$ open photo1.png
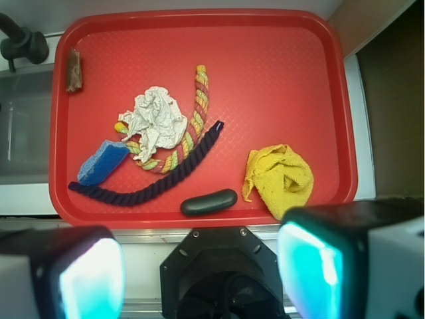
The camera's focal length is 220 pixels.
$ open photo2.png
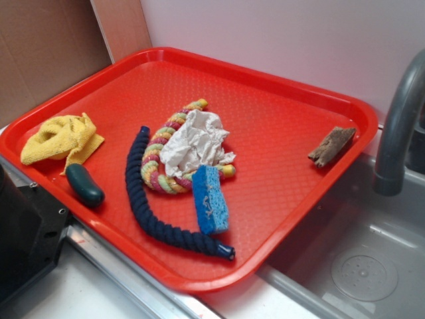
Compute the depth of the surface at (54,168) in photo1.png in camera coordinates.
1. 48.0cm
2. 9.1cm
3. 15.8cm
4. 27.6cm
4
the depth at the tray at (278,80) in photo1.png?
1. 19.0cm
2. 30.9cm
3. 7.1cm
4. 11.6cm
2
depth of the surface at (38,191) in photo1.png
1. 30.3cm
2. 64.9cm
1
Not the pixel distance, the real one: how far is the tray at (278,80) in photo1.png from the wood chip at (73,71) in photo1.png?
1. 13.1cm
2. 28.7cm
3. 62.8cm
2
